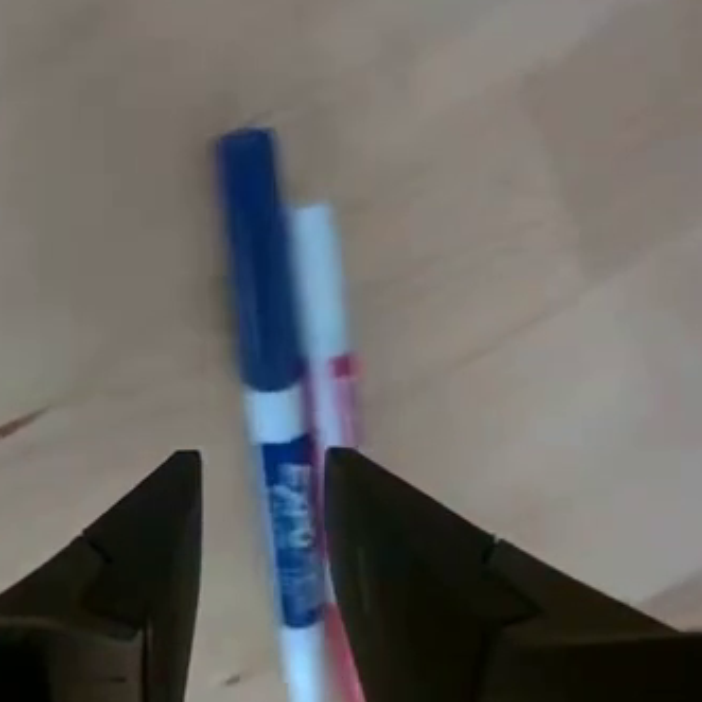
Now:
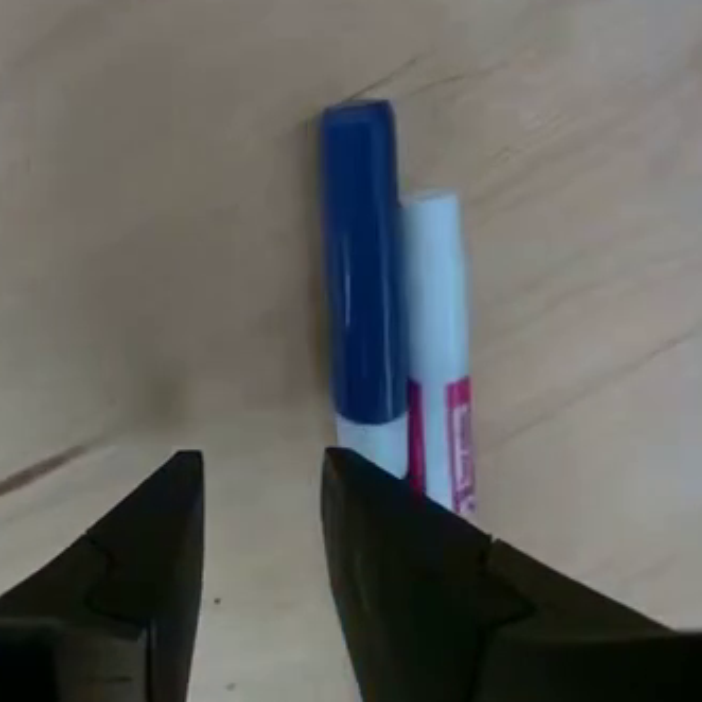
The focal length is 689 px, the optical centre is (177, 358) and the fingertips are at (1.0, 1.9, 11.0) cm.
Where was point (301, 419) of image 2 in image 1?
[210, 388]
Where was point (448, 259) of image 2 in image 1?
[327, 260]
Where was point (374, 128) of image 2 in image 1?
[264, 153]
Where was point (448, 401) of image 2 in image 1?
[335, 373]
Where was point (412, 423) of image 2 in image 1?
[306, 391]
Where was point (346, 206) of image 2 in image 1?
[240, 211]
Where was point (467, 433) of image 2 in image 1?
[353, 400]
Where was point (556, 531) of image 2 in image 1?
[447, 475]
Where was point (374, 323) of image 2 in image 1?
[270, 310]
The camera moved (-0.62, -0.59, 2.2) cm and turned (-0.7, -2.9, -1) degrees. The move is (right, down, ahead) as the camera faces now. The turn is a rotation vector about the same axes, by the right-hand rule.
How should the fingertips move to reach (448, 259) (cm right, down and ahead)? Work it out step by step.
In image 1: (327, 260)
Lens distortion: small
Without the rotation = (327, 260) rotated by (0.7, 2.9, 1) degrees = (366, 253)
Parallax in x = 366 - 448 = -82 px
Pixels from centre = 366 - 177 = 189 px
Depth = (focal length * move right - pixels from centre * move ahead) / parallax = (689 * (-0.62) - 189 * 2.2) / (-82) = (-427.18 - 415.8) / (-82) = -842.98 / (-82) = 10.3 cm
Right of the camera = (x - centre x) * depth / focal length = (448 - 177) * 10.3 / 689 = 4.1 cm
Down from the camera = (y - centre y) * depth / focal length = (259 - 358) * 10.3 / 689 = -1.5 cm
From the fingertips = (right, down, depth) - fingertips = (4.1, -1.5, 10.3) - (1.0, 1.9, 11.0) = (3.1, -3.4, -0.7) cm
Is that point where the fingertips would close? no
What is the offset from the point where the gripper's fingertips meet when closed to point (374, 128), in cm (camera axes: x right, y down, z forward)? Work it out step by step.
In image 1: (264, 153)
Lens distortion: small
Without the rotation = (264, 153) rotated by (0.7, 2.9, 1) degrees = (304, 144)
Parallax in x = 304 - 374 = -70 px
Pixels from centre = 304 - 177 = 127 px
Depth = (focal length * move right - pixels from centre * move ahead) / parallax = (689 * (-0.62) - 127 * 2.2) / (-70) = (-427.18 - 279.4) / (-70) = -706.58 / (-70) = 10.1 cm
Right of the camera = (x - centre x) * depth / focal length = (374 - 177) * 10.1 / 689 = 2.9 cm
Down from the camera = (y - centre y) * depth / focal length = (128 - 358) * 10.1 / 689 = -3.4 cm
From the fingertips = (right, down, depth) - fingertips = (2.9, -3.4, 10.1) - (1.0, 1.9, 11.0) = (1.9, -5.3, -0.9) cm
Is that point where the fingertips would close? no
